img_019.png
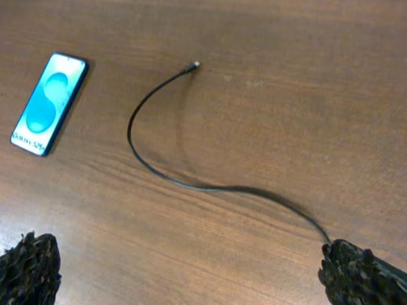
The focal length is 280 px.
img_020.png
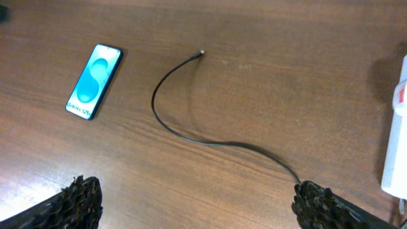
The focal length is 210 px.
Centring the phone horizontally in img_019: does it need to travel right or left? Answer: right
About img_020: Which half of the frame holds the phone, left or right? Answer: left
